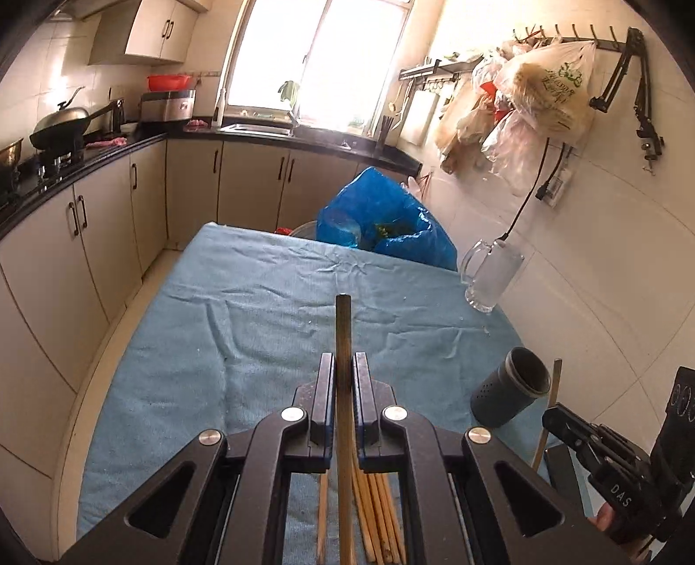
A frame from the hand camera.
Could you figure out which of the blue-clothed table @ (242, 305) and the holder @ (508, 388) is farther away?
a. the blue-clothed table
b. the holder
a

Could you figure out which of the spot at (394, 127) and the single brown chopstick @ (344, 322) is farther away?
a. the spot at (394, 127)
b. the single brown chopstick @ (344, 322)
a

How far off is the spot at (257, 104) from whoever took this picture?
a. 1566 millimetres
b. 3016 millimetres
a

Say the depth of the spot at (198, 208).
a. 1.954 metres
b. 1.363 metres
b

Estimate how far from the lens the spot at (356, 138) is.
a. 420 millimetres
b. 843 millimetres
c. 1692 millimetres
c

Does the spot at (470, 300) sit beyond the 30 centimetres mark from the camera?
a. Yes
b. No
a

